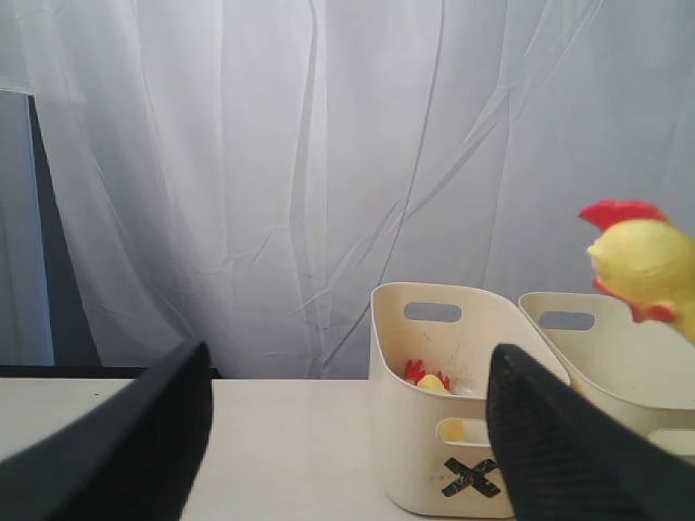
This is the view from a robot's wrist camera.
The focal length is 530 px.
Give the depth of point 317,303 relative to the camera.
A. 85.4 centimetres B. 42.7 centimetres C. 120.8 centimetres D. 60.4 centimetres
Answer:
A
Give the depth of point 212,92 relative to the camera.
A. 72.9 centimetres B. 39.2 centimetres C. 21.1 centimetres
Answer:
A
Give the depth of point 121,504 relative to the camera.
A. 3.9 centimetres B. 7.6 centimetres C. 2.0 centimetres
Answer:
B
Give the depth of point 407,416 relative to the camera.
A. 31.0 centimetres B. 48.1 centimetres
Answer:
B
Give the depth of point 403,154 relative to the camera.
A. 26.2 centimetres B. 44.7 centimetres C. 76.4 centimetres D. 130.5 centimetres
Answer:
C
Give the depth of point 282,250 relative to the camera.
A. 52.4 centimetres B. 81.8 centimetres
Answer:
B
